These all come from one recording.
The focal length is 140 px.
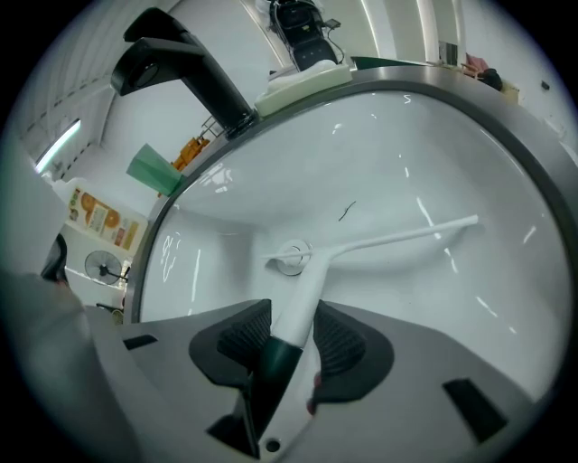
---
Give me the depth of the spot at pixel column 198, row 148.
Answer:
2.06 metres
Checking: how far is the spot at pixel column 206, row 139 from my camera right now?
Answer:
2.13 metres
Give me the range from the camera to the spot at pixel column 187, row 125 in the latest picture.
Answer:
1.88 metres
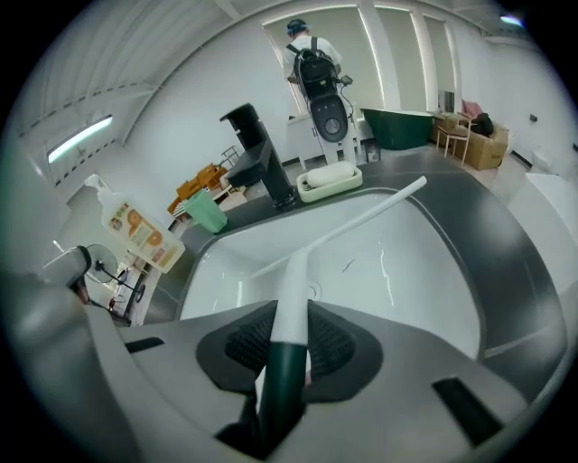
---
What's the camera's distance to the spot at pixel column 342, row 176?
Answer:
0.24 metres
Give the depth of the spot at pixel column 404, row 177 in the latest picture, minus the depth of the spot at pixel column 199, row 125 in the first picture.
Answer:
-1.74 metres
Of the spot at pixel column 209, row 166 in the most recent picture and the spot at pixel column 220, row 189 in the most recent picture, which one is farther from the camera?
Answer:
the spot at pixel column 209, row 166 in the most recent picture
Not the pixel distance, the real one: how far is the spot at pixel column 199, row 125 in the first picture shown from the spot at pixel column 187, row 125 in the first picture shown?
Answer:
0.26 metres
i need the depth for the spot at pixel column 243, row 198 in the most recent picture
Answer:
2.16 metres
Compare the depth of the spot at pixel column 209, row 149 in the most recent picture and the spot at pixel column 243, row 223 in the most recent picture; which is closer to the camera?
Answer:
the spot at pixel column 243, row 223 in the most recent picture
